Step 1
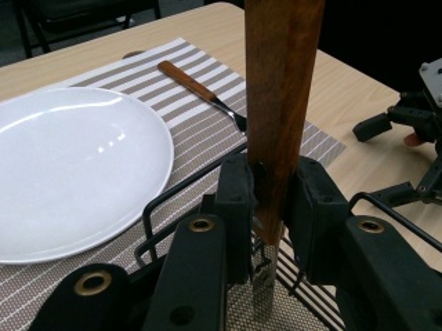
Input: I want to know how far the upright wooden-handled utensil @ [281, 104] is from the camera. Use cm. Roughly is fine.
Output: 7
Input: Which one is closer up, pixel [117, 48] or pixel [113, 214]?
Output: pixel [113, 214]
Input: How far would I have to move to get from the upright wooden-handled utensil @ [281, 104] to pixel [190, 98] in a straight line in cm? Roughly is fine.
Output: 31
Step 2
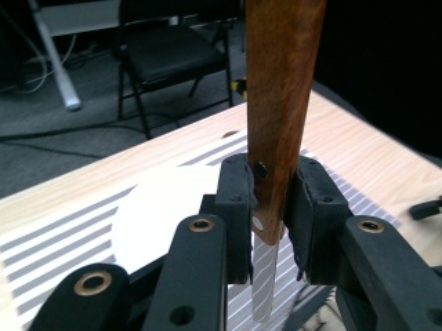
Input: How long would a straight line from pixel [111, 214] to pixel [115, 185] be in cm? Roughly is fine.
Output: 5
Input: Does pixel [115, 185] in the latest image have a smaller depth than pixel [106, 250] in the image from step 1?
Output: no
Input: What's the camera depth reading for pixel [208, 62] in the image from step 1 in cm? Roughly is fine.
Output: 42
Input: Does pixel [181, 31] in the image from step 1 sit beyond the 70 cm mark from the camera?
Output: no
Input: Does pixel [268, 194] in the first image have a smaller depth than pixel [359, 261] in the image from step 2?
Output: no
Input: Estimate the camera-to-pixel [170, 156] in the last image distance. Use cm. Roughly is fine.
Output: 50
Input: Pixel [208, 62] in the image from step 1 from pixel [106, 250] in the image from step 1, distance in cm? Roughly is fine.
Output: 29
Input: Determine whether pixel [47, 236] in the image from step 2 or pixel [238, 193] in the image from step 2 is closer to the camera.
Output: pixel [238, 193] in the image from step 2
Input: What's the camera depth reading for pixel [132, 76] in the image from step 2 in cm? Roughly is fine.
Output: 114
